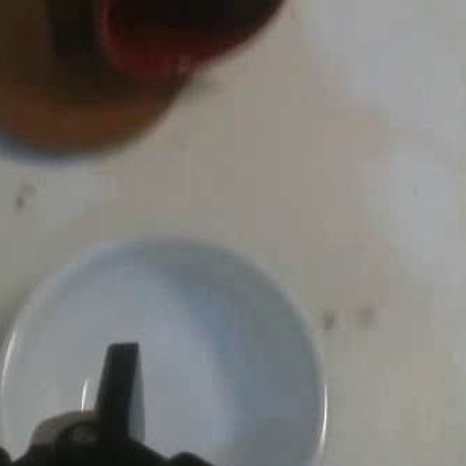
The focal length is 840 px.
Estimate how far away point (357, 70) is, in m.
0.487
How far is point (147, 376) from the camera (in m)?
0.413
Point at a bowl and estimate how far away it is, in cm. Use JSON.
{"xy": [194, 332], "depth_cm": 41.4}
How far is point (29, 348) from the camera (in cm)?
37.6
